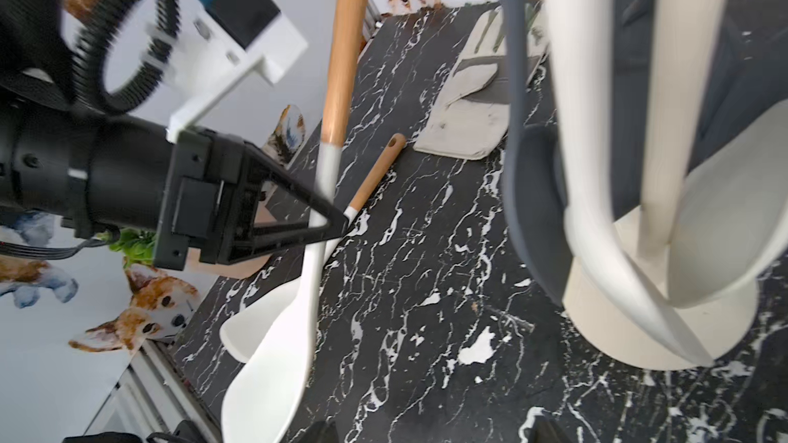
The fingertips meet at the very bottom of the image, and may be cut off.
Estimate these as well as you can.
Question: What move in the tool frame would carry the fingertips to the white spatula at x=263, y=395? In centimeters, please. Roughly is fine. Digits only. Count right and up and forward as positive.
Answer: -13, -12, 12

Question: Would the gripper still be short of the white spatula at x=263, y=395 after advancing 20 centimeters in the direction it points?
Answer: No.

